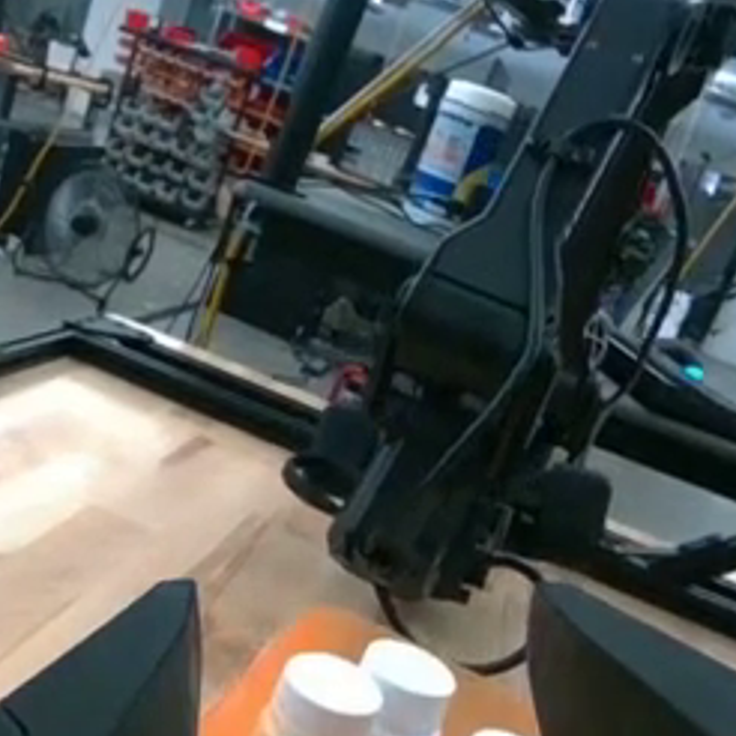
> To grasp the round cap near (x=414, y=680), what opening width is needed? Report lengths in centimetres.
3.2
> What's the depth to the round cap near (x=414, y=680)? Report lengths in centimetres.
35.3
